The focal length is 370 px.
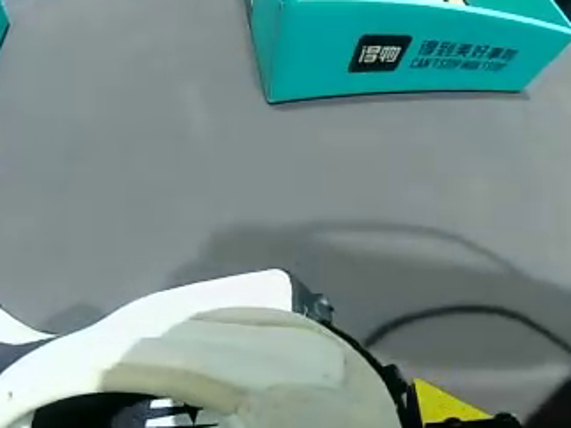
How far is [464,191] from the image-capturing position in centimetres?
37.8

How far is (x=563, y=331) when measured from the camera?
324 mm

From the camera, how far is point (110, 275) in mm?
317

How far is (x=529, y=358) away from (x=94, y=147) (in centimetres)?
51.4

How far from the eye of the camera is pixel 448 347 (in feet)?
1.027

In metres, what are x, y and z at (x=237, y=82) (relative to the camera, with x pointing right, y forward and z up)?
(-0.059, 0.404, 0.147)

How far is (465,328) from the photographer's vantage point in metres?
0.321

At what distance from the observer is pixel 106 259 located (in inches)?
12.65

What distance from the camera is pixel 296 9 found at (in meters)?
0.276

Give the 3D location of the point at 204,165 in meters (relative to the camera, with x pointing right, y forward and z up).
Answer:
(-0.081, 0.363, 0.048)

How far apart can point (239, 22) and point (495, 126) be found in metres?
0.360

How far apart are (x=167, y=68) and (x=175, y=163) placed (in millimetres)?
133

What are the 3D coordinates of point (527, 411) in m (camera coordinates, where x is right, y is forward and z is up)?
(0.242, 0.289, -0.207)

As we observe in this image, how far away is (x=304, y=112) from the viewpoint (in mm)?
396

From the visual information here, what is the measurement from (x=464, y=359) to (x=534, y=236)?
0.179m

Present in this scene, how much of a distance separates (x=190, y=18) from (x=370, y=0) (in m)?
0.269

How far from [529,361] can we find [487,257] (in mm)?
126

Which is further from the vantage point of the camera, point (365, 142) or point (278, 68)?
point (365, 142)

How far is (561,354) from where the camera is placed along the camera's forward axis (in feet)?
1.030

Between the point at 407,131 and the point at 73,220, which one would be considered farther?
the point at 407,131

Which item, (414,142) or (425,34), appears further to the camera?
(414,142)
